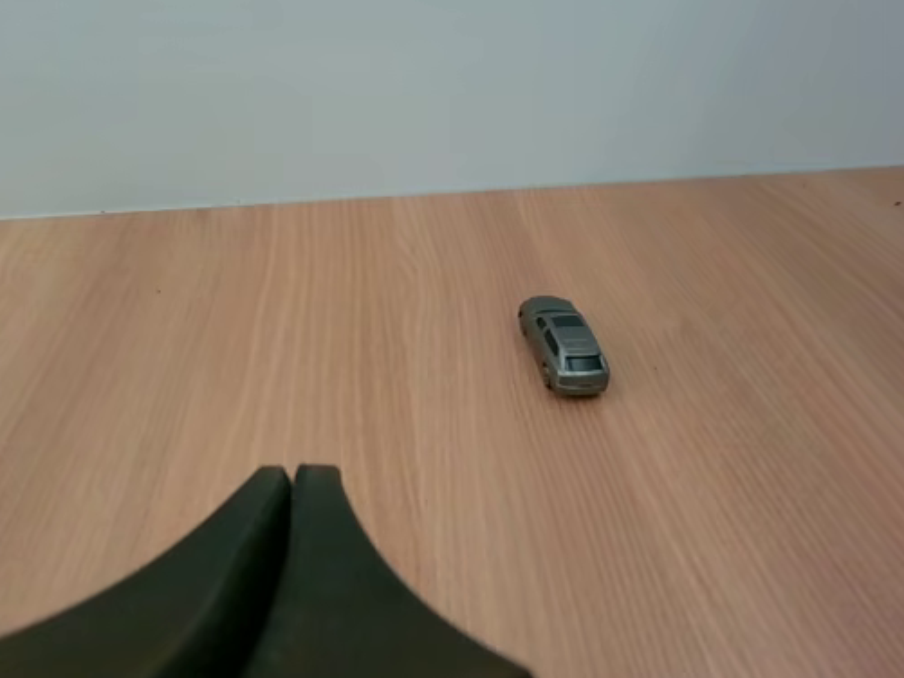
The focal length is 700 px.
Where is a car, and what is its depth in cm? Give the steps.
Location: (567, 345)
Opposite edges: (537, 359), (592, 332)
Size in the image = √((592 - 537)² + (359 - 332)²) = 61 px
Actual size ≈ 2.8 cm
Depth = focal length · actual size / size in the image = 700 · 2.8 / 61 = 32.1 cm
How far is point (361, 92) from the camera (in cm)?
44.8
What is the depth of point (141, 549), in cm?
26.0
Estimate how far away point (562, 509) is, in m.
0.266
